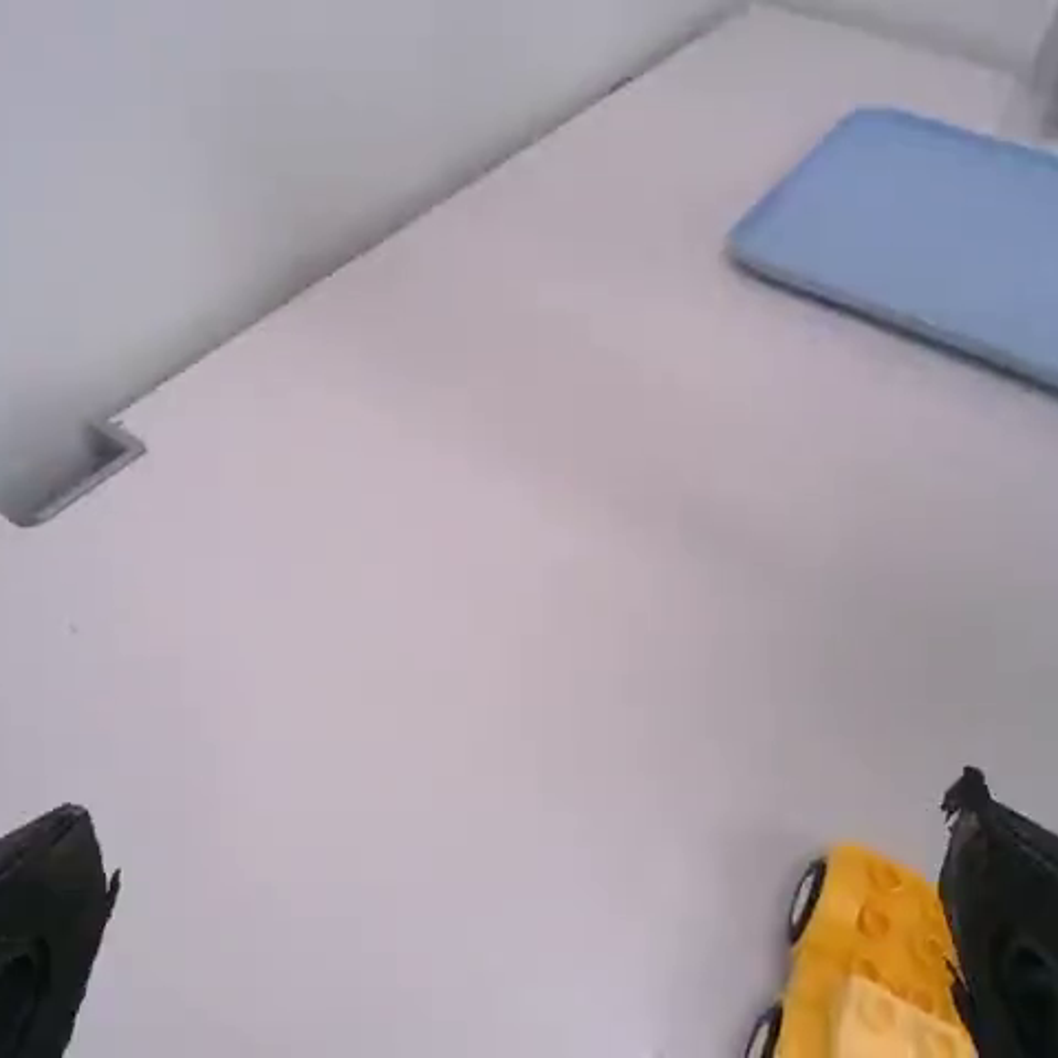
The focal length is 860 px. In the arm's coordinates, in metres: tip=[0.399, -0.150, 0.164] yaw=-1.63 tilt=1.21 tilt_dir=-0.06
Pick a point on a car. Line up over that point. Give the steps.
Car: at (867, 992)
Spot straight below the gripper: below the picture
Gap right in the picture ≈ 0.094 m
Gap up in the picture ≈ 0.030 m
Picture right, in the arm's axes = (cos(yaw), sin(yaw)) = (cos(-1.63), sin(-1.63)) = (-0.059, -0.998)
Picture up, in the arm's axes = (-sin(yaw), cos(yaw)) = (0.998, -0.059)
Move = gap right × picture right + gap up × picture up = 0.094 × (-0.059, -0.998) + 0.030 × (0.998, -0.059) = (0.024, -0.096) m
New position = tip + move = (0.399, -0.150) + (0.024, -0.096) = (0.423, -0.246) m
Length of the move = √(0.024² + (-0.096)²) = 0.099 m
Lined up before the move (within 0.02 m)? 0.099 ≥ 0.02, so no
